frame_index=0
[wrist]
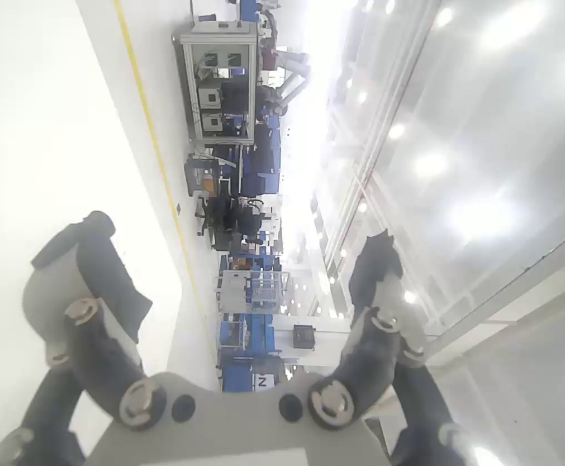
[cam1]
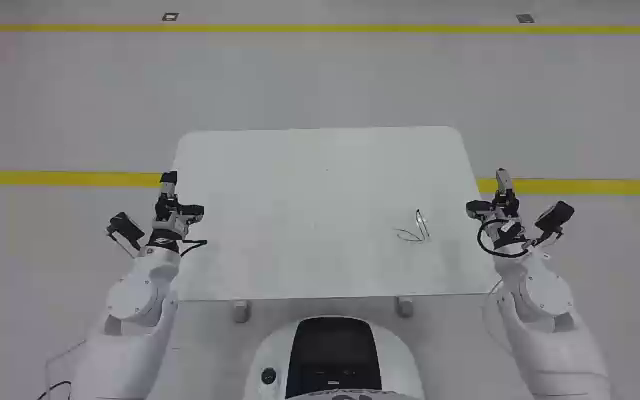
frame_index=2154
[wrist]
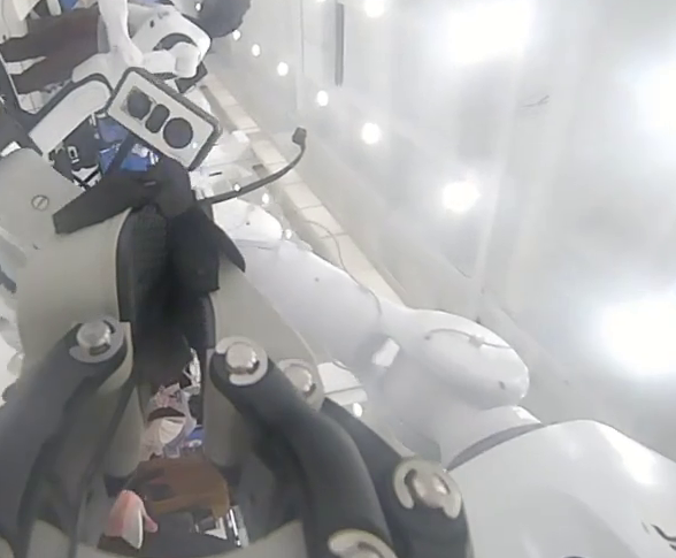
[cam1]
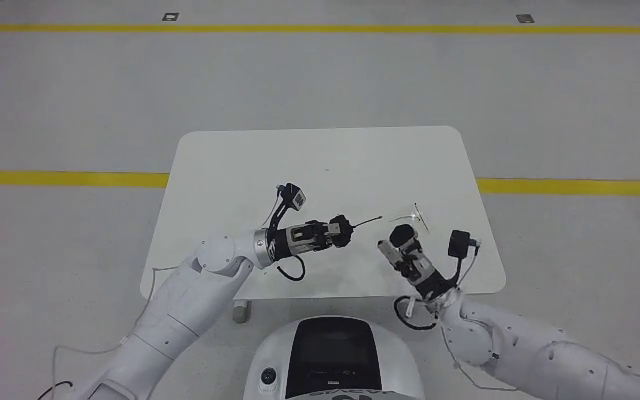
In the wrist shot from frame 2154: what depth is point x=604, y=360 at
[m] It's roughly 5.34 m from the lens.
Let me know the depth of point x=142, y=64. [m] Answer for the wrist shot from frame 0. It's roughly 1.86 m from the lens.
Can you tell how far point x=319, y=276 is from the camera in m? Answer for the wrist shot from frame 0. Approximately 7.74 m.
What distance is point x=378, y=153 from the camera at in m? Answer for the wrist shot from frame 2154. I'd estimate 6.50 m.
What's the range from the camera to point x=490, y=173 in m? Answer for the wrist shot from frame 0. 4.01 m, roughly.
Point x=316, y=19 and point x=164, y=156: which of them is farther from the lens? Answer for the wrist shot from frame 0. Farther: point x=316, y=19
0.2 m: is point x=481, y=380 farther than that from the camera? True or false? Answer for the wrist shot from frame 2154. True.
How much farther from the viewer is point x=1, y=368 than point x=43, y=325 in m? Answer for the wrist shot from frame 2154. Depth difference is 2.11 m.
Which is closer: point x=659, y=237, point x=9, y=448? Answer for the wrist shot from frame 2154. That's point x=9, y=448.
